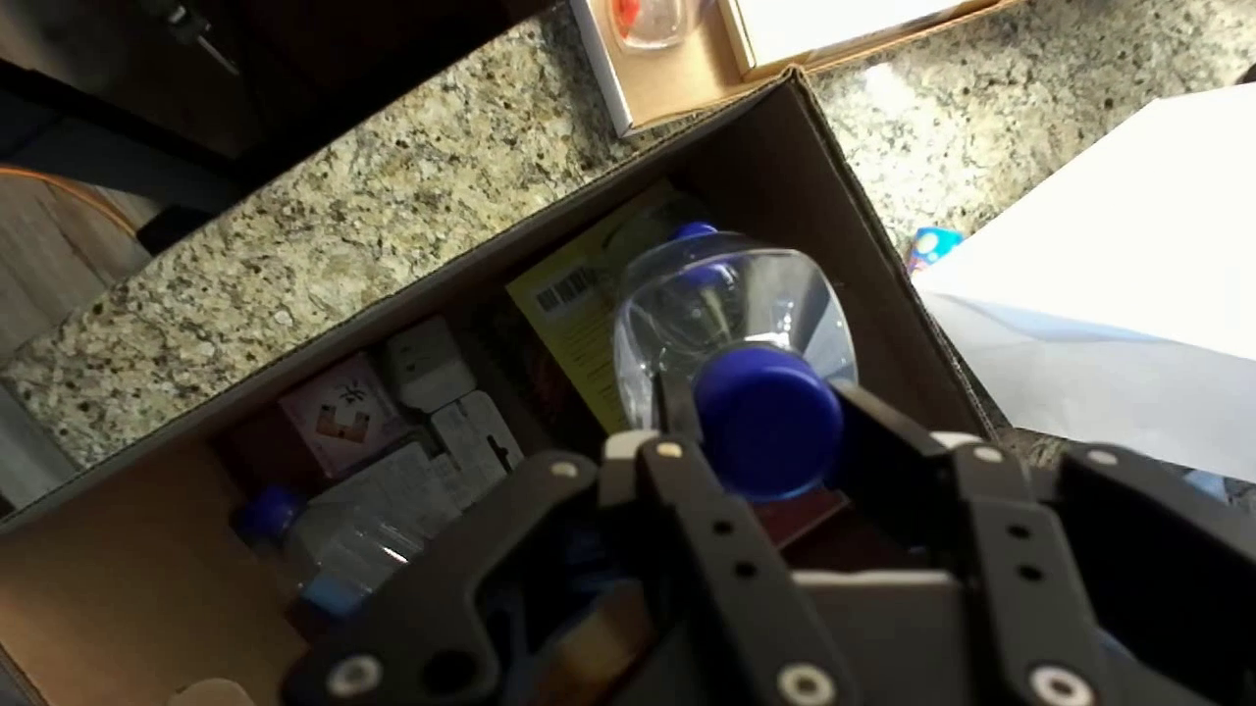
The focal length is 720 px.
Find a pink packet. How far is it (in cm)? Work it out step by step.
Location: (342, 418)
Endpoints: (303, 440), (385, 393)
Size in the image = √((385 - 303)² + (440 - 393)²) = 95 px
Physical size ≈ 5.9 cm
Depth = focal length · physical size / size in the image = 720 · 5.9 / 95 = 44.7 cm
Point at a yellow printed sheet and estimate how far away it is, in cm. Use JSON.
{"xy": [575, 323], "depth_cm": 50.9}
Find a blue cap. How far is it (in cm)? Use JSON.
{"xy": [767, 423], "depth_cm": 15.5}
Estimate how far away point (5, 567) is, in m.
0.28
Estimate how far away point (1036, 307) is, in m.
0.41
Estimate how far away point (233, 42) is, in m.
1.27
